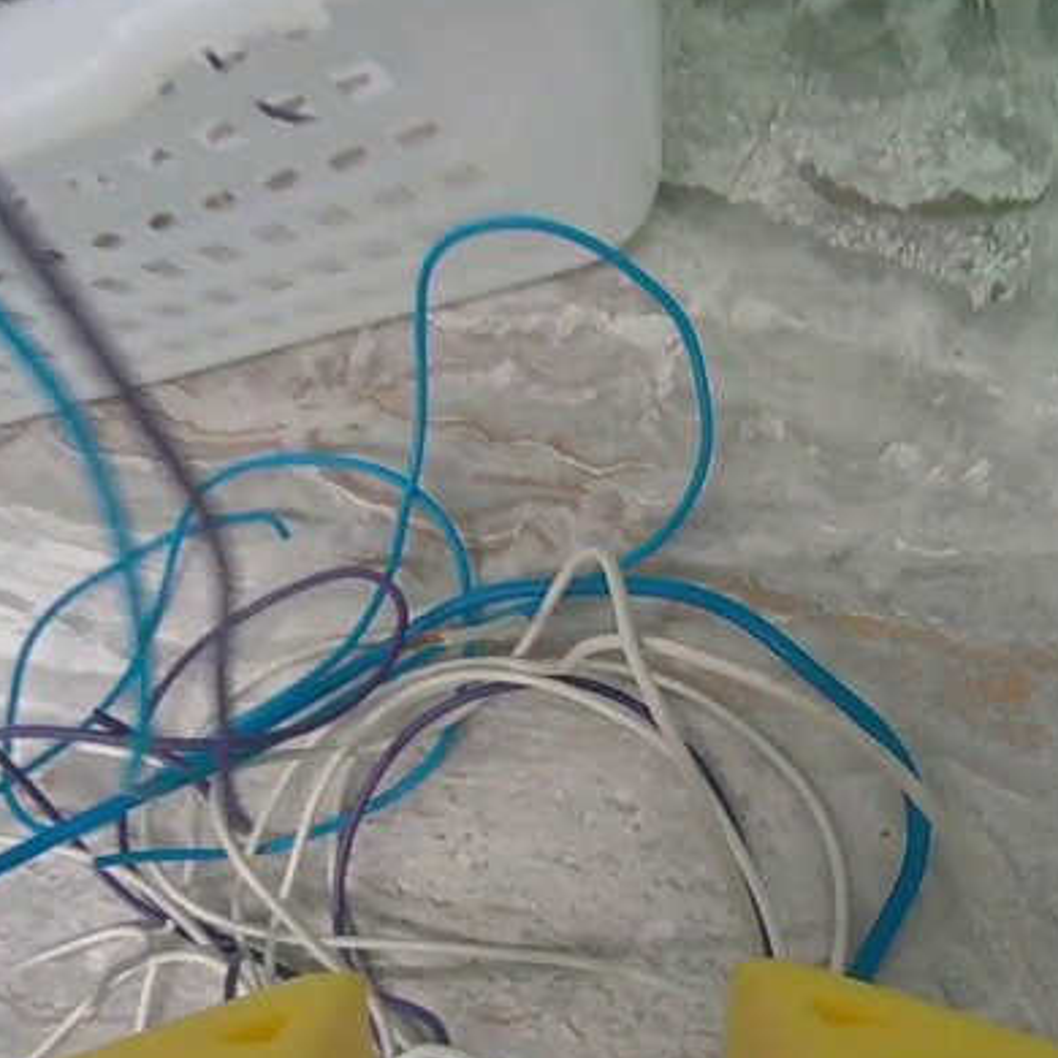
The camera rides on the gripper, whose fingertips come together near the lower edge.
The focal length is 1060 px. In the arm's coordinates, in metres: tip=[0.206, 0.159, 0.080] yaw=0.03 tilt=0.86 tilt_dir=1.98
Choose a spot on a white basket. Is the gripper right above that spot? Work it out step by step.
White basket: at (240, 142)
Going straight down, the gripper lands at: (731, 1003)
Offset right in the picture ≈ -0.034 m
Offset up in the picture ≈ 0.101 m
Picture right, in the arm's axes = (cos(yaw), sin(yaw)) = (cos(0.03), sin(0.03)) = (1.000, 0.030)
Picture up, in the arm's axes = (-sin(yaw), cos(yaw)) = (-0.030, 1.000)
Move = offset right · picture right + offset up · picture up = -0.034 · (1.000, 0.030) + 0.101 · (-0.030, 1.000) = (-0.037, 0.100) m
Goal = tip + move = (0.206, 0.159) + (-0.037, 0.100) = (0.169, 0.259) m
Length of the move = √((-0.037)² + 0.100²) = 0.107 m
Lined up (within 0.02 m)? 0.107 ≥ 0.02, so no
